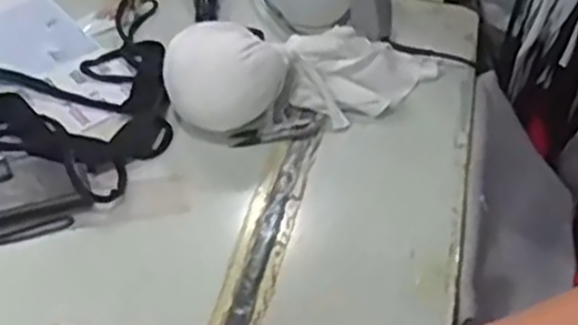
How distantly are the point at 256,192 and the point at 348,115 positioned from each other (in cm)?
16.0

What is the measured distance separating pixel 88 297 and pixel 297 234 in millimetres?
213

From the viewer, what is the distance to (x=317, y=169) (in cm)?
83.3

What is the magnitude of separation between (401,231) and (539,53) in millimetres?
397

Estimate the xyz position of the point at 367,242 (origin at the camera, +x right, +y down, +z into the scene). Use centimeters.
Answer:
(7.7, 7.8, 75.9)

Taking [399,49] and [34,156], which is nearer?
[34,156]

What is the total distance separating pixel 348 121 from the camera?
0.88 metres

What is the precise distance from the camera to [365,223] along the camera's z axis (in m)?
0.77

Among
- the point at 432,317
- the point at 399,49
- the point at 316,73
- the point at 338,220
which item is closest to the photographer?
the point at 432,317

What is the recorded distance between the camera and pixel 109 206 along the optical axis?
77.7 cm

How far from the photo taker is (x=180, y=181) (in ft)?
2.67

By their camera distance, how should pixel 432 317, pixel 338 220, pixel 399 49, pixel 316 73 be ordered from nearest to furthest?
pixel 432 317 < pixel 338 220 < pixel 316 73 < pixel 399 49

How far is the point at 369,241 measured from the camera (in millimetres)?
761

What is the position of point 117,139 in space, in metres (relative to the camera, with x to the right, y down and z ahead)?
(-0.187, -0.025, 0.845)

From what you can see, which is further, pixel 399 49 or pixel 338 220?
pixel 399 49

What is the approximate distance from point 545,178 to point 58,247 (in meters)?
0.60

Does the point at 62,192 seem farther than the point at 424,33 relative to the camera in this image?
No

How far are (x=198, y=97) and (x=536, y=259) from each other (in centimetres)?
42.9

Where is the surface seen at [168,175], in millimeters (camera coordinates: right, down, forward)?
(-127, 14, 817)

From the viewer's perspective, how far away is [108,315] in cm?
74.6

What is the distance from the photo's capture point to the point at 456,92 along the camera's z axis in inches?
36.97

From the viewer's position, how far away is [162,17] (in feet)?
3.35

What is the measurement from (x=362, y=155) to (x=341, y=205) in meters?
0.09
